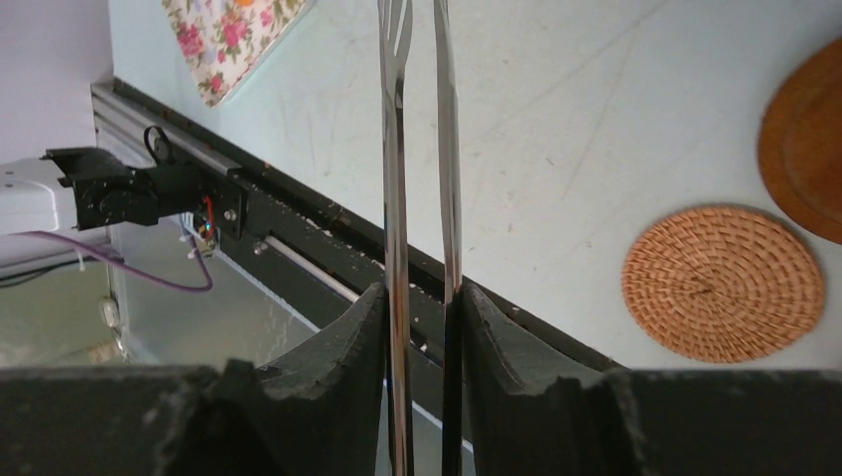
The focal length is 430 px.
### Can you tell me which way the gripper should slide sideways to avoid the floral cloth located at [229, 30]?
Right

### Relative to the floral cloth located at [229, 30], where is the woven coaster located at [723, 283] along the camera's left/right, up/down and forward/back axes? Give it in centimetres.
38.1 centimetres right, then 24.6 centimetres down, then 19.6 centimetres back

